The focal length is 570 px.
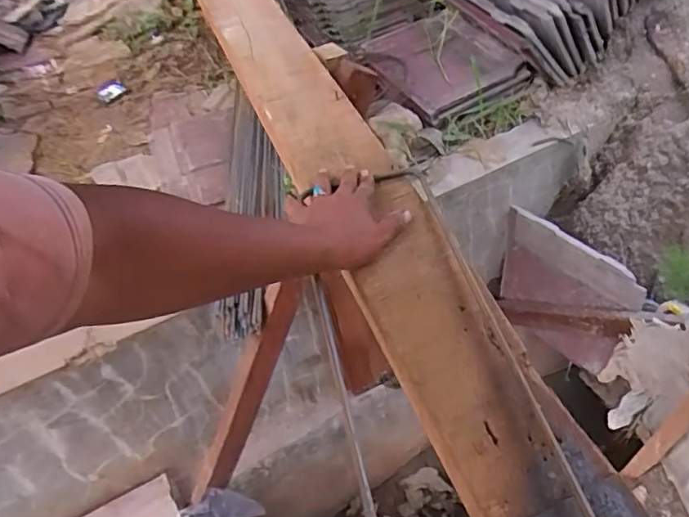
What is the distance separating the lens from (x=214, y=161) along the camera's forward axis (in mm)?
1454

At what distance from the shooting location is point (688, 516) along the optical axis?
107.0 centimetres

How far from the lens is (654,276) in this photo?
1214mm

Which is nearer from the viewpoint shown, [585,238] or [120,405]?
[120,405]

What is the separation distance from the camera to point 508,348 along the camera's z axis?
495mm

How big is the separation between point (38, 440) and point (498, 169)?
1.096 m

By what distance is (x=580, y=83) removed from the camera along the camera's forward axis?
1.455m

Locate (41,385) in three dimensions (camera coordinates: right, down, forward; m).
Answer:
(-0.518, 0.223, 1.067)

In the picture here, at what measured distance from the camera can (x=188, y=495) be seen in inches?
54.01

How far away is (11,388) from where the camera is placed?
3.442 ft

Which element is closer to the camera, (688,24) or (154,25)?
(688,24)

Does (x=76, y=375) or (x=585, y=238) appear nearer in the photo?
(x=76, y=375)

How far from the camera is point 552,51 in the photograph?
4.610 ft

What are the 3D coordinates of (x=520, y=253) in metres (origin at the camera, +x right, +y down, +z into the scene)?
(0.462, -0.013, 1.444)

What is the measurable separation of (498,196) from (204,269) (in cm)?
106.2

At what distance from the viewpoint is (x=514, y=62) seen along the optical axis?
143.5cm

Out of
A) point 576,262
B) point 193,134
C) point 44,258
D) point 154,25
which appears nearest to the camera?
point 44,258

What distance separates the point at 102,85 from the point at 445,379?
161.0 cm

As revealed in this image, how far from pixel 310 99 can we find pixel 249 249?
0.430 metres

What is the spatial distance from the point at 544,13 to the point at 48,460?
1462mm

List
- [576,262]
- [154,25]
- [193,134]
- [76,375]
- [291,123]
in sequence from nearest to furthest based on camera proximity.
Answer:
1. [291,123]
2. [76,375]
3. [576,262]
4. [193,134]
5. [154,25]

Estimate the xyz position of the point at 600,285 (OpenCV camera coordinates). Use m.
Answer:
(0.580, 0.060, 1.226)

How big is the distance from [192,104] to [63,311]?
4.804 feet
